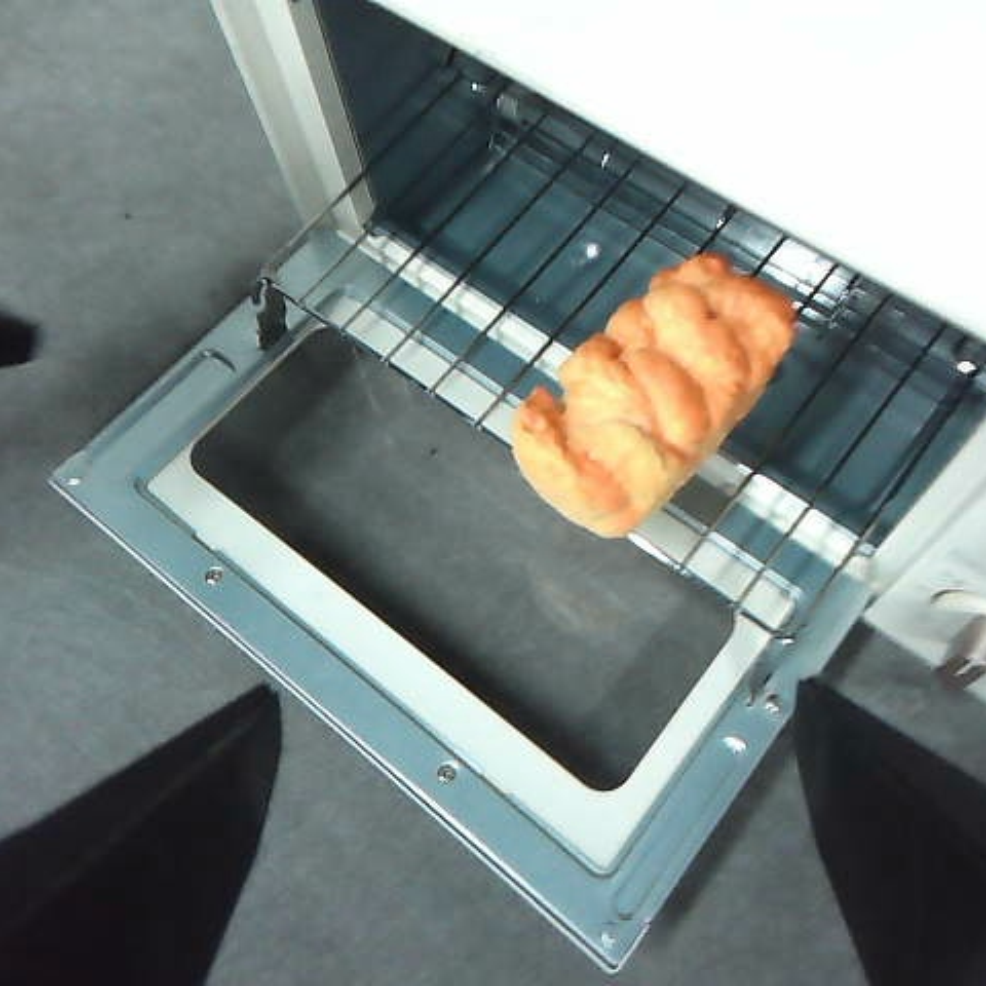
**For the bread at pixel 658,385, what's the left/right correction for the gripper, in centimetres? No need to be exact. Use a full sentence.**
The lateral shift required before the jaws line up with the bread at pixel 658,385 is 4 centimetres to the right.

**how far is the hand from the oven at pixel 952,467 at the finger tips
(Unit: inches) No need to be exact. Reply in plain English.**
Straight-line range from the fingertips to the oven at pixel 952,467: 7 inches.

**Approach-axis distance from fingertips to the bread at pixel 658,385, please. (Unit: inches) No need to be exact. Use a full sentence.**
The bread at pixel 658,385 lies ahead of the gripper tips, along the gripper axis, by 7 inches.

